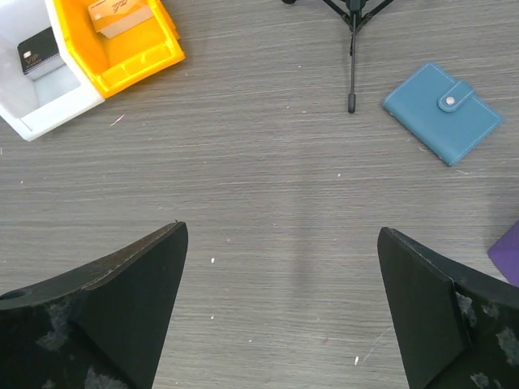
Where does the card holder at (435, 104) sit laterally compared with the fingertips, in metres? 0.164 m to the right
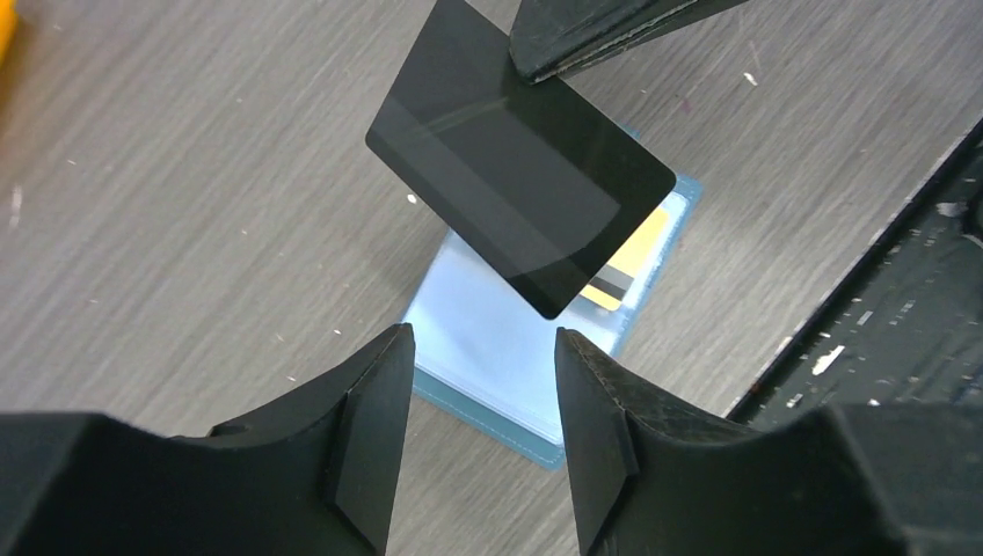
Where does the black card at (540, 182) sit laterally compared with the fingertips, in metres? 0.017 m to the right
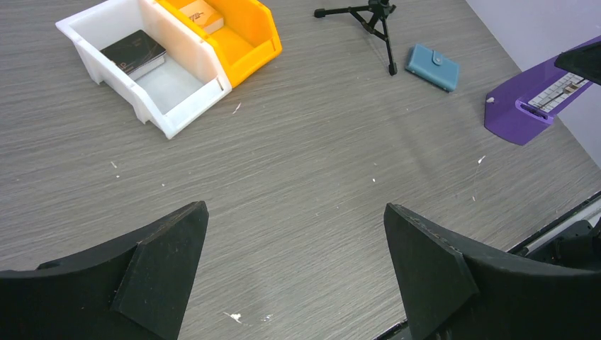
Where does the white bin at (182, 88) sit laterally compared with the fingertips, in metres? 0.174 m to the left
